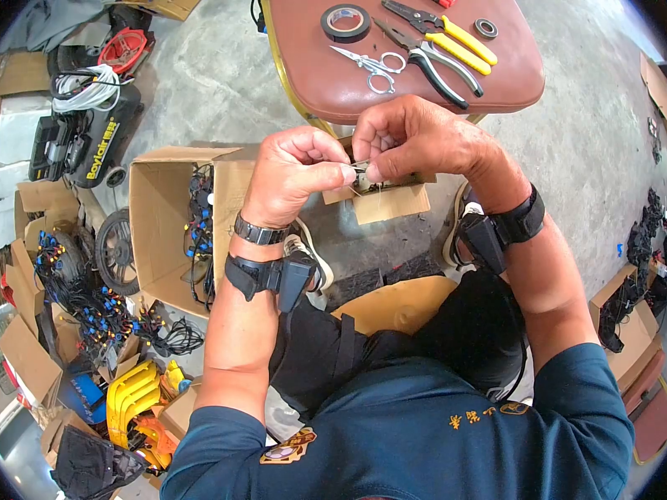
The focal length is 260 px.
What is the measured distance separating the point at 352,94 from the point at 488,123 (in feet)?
1.980

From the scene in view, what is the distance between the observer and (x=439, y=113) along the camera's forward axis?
7.29 inches

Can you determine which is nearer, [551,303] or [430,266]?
[551,303]

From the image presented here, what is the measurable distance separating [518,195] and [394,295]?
0.365 m

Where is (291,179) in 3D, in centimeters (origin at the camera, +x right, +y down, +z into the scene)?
(-3.6, -6.0, 21.3)

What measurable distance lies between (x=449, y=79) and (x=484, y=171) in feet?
0.449

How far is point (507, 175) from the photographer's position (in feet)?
0.620

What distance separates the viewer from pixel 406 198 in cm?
62.6

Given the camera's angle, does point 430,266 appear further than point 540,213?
Yes

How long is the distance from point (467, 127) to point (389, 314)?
1.334 ft

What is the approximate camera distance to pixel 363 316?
1.740 feet

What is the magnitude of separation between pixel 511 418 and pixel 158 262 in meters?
0.929

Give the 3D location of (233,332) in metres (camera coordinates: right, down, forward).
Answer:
(-0.119, 0.098, 0.277)

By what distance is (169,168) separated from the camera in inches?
26.19

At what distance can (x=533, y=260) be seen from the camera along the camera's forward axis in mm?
205

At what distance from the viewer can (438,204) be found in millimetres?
719

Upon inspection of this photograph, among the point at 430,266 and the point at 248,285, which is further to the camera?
the point at 430,266

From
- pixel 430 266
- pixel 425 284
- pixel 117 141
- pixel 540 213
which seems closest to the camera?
pixel 540 213

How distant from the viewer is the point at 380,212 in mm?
639

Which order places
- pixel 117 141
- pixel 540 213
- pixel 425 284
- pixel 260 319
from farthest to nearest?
pixel 117 141
pixel 425 284
pixel 260 319
pixel 540 213

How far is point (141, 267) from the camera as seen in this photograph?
631 mm

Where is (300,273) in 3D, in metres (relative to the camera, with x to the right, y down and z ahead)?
(-0.034, 0.025, 0.270)

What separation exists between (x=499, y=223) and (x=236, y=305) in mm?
297
